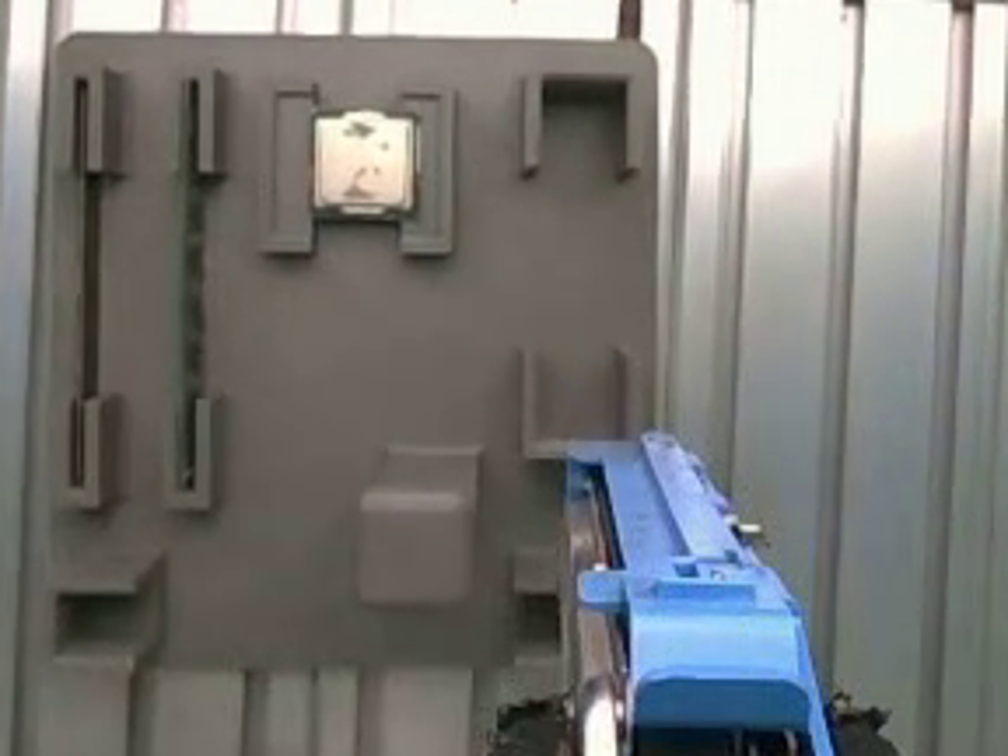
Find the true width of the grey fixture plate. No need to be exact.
Approximately 21 cm.
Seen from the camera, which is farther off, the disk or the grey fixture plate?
The grey fixture plate.
